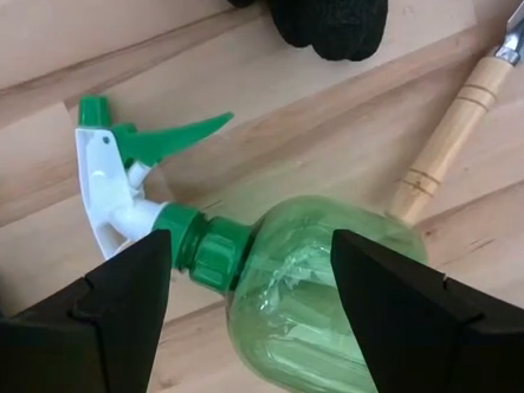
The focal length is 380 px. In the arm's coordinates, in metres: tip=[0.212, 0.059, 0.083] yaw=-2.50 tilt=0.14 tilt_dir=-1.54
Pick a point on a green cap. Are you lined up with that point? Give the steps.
Green cap: at (209, 240)
Going straight down, the gripper lands at: (223, 176)
Error right in the picture ≈ -0.010 m
Error up in the picture ≈ -0.022 m
Picture right, in the arm's axes = (cos(yaw), sin(yaw)) = (cos(-2.50), sin(-2.50)) = (-0.801, -0.598)
Picture up, in the arm's axes = (-sin(yaw), cos(yaw)) = (0.598, -0.801)
Move = error right × picture right + error up × picture up = -0.010 × (-0.801, -0.598) + (-0.022) × (0.598, -0.801) = (-0.005, 0.024) m
New position = tip + move = (0.212, 0.059) + (-0.005, 0.024) = (0.207, 0.083) m
Distance to move = √((-0.005)² + 0.024²) = 0.025 m
Lined up (within 0.02 m)? 0.025 ≥ 0.02, so no
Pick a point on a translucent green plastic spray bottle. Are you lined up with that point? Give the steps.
Translucent green plastic spray bottle: at (259, 262)
Going straight down, the gripper lands at: (223, 176)
Error right in the picture ≈ 0.009 m
Error up in the picture ≈ -0.024 m
Picture right, in the arm's axes = (cos(yaw), sin(yaw)) = (cos(-2.50), sin(-2.50)) = (-0.801, -0.598)
Picture up, in the arm's axes = (-sin(yaw), cos(yaw)) = (0.598, -0.801)
Move = error right × picture right + error up × picture up = 0.009 × (-0.801, -0.598) + (-0.024) × (0.598, -0.801) = (-0.022, 0.014) m
New position = tip + move = (0.212, 0.059) + (-0.022, 0.014) = (0.190, 0.073) m
Distance to move = √((-0.022)² + 0.014²) = 0.026 m
Lined up (within 0.02 m)? 0.026 ≥ 0.02, so no
